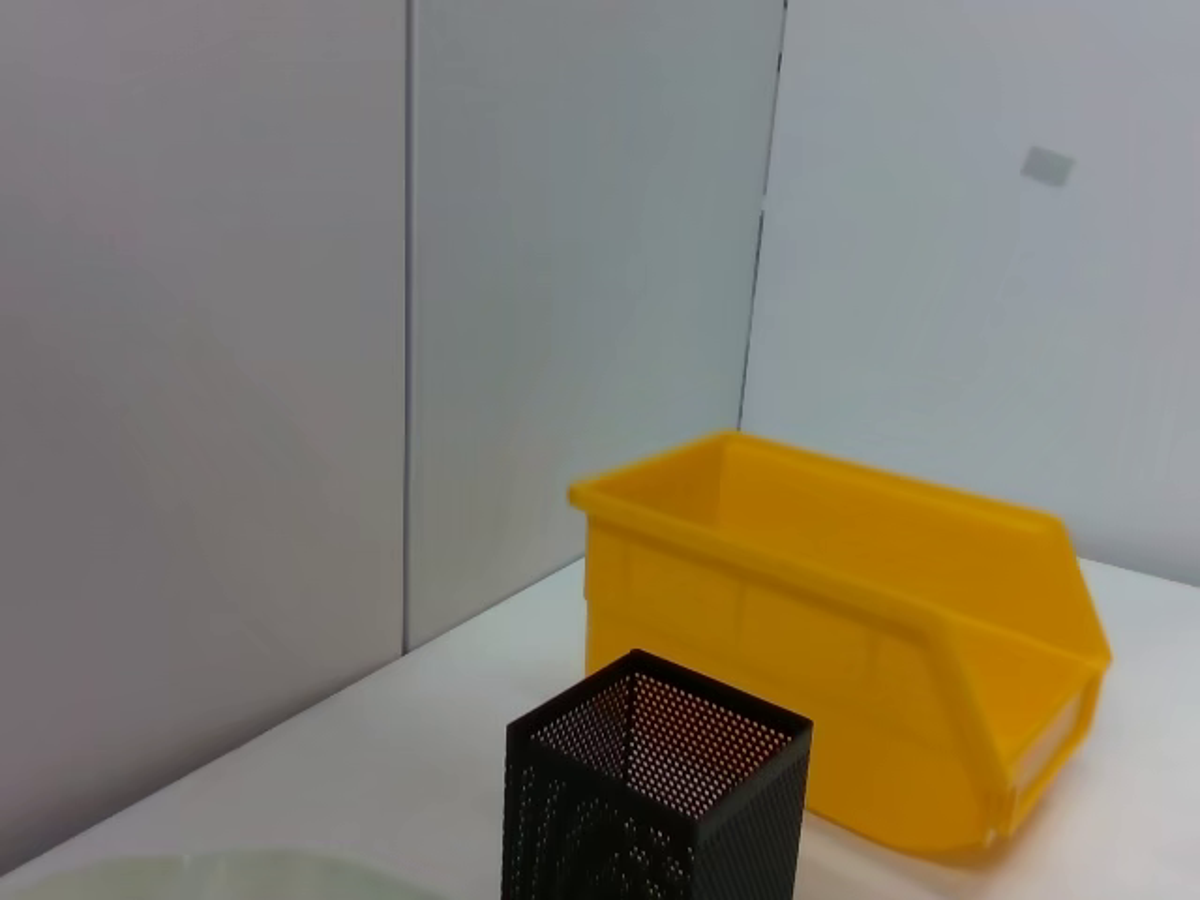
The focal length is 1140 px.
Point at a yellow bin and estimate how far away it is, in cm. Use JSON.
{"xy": [844, 629], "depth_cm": 46.4}
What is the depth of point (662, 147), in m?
0.730
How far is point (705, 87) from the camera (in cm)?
76.0
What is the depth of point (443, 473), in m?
0.614
